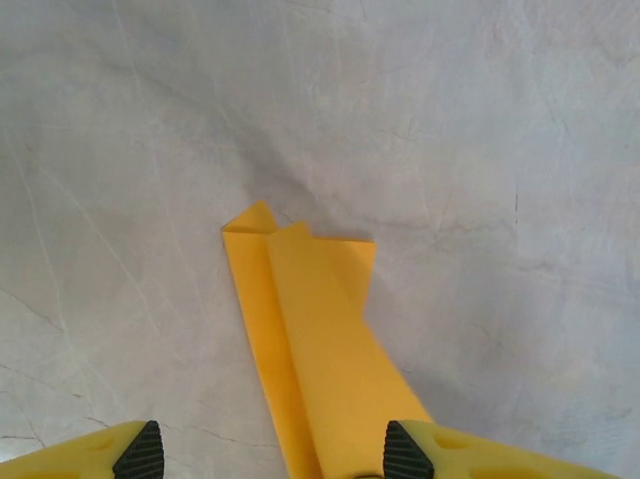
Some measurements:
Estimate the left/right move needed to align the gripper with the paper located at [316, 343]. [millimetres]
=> Right: 17 mm
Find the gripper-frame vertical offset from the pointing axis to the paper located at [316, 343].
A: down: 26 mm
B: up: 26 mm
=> A
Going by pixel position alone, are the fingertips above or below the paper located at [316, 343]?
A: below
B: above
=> A
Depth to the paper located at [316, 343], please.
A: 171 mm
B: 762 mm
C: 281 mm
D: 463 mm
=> A
